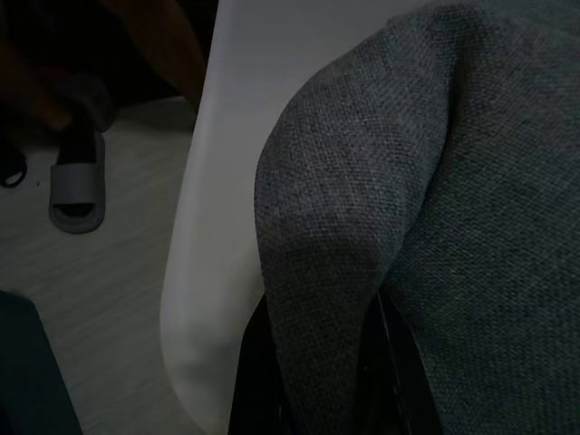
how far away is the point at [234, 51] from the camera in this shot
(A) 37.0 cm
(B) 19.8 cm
A
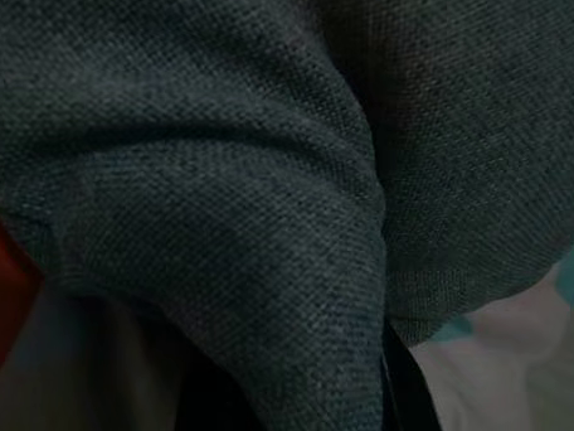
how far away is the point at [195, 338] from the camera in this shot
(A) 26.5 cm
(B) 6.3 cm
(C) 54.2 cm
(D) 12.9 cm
B
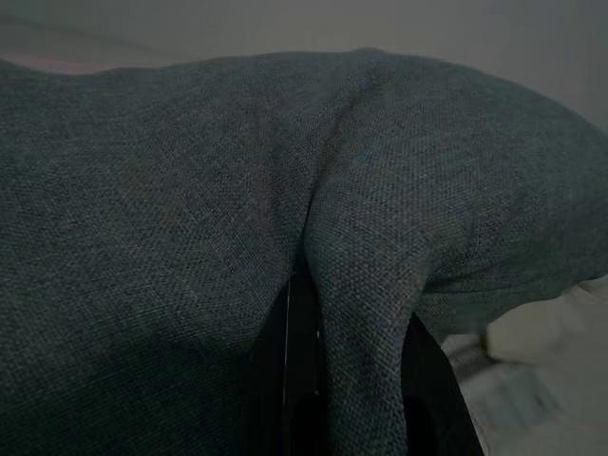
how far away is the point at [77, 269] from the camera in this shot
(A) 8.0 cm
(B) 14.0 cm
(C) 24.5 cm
A
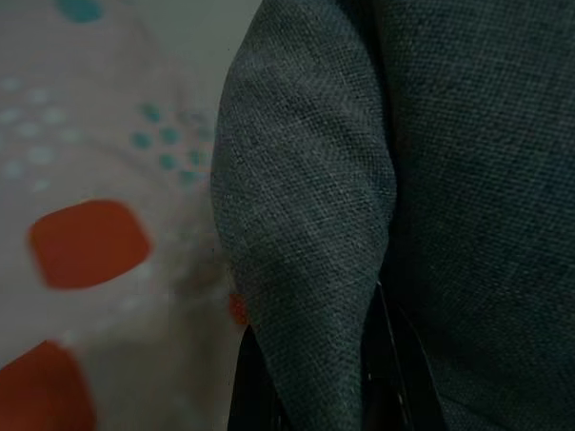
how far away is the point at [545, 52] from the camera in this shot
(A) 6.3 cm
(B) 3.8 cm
A
